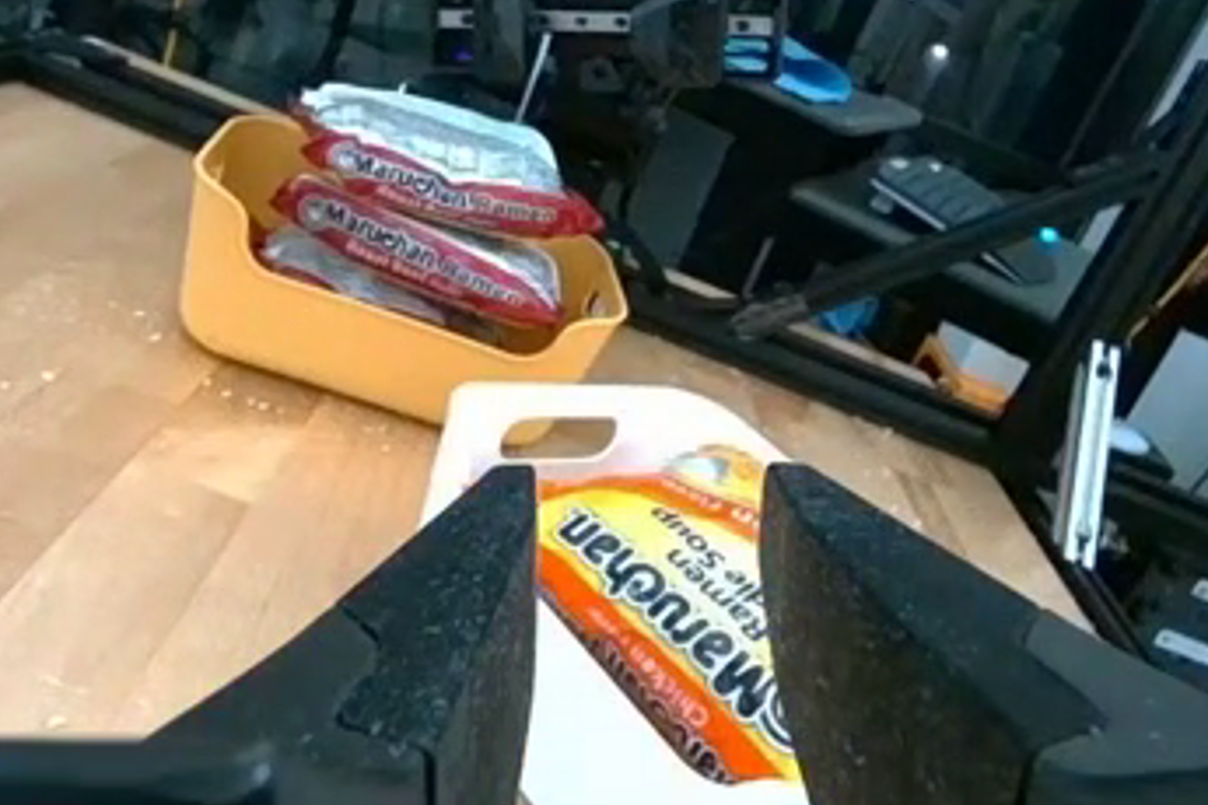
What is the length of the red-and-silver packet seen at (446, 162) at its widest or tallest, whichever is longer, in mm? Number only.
130

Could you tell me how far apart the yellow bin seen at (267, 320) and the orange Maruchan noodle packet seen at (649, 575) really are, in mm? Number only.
235

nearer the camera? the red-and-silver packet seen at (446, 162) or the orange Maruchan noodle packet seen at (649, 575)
orange Maruchan noodle packet

